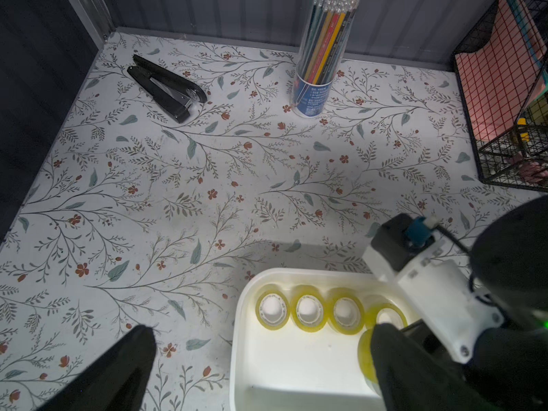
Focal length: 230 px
Query: Compare the depth of the surface at (36, 159) and the surface at (265, 296). Which is farther? Reply in plain English.
Result: That's the surface at (36, 159).
Query: Depth estimate for the surface at (191, 203), please. Reply in plain English.
Result: I'd estimate 36.1 cm.
Query: is the surface at (20, 185) behind the surface at (480, 388) depth-wise
(Y/N)
Result: Y
Query: What's the distance to the surface at (265, 109) from the camera position? Reply in plain English.
Result: The camera is 44.0 cm from the surface at (265, 109).
Query: For this image, determine the depth of the surface at (356, 190). Reply in plain English.
Result: Approximately 39.6 cm.
Query: how far between the surface at (356, 190) and the surface at (480, 388)
Reply in plain English.
Result: About 27.9 cm, straight-line.
